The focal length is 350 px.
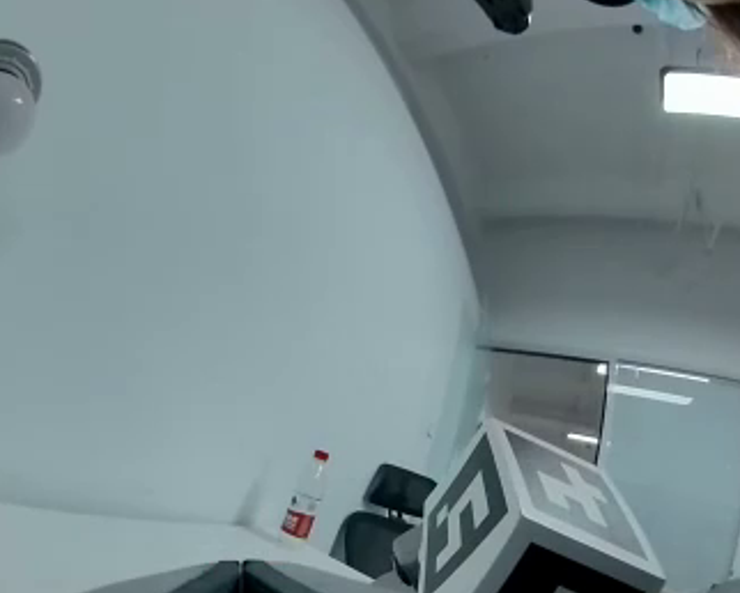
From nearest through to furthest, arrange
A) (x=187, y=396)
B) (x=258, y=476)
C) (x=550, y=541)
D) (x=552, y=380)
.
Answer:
(x=550, y=541), (x=187, y=396), (x=258, y=476), (x=552, y=380)

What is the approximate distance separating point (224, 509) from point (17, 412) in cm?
47.3

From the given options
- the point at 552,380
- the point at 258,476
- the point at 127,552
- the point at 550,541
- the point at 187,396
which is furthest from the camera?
the point at 552,380

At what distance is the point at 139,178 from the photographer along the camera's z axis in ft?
1.564

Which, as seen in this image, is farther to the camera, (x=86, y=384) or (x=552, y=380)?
(x=552, y=380)

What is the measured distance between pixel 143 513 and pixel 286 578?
1.875ft

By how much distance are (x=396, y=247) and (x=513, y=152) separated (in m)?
1.973

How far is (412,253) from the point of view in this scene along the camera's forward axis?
58.44 inches

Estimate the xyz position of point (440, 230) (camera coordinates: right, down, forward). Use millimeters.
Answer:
(341, -318, 1814)

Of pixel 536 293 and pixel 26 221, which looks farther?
pixel 536 293

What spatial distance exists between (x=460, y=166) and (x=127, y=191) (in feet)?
8.587

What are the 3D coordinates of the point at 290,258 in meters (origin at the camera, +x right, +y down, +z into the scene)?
(-0.175, -0.090, 0.801)

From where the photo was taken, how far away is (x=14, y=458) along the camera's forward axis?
0.846 ft

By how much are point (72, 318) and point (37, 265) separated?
0.293 ft

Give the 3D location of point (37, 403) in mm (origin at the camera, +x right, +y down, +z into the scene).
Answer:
(-430, 120, 303)

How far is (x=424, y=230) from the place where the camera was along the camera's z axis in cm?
161.1

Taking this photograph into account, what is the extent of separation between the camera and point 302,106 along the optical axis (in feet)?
2.861

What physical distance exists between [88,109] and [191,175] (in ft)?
0.676

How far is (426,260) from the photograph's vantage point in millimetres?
1630

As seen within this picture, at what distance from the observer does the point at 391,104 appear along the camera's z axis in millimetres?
1389

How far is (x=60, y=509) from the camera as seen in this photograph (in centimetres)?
29.8

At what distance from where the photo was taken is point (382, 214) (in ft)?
4.069

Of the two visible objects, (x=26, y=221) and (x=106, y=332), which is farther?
(x=106, y=332)
